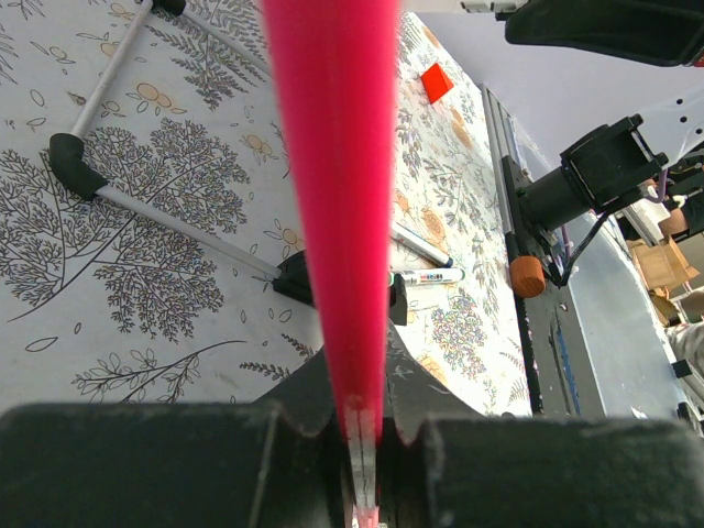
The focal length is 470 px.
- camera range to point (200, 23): 0.28 meters
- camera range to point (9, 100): 0.18 meters
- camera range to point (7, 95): 0.18 meters
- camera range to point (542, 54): 0.75 meters
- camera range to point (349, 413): 0.07 meters
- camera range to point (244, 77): 0.29 meters
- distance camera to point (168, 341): 0.17 meters
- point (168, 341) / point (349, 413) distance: 0.12 meters
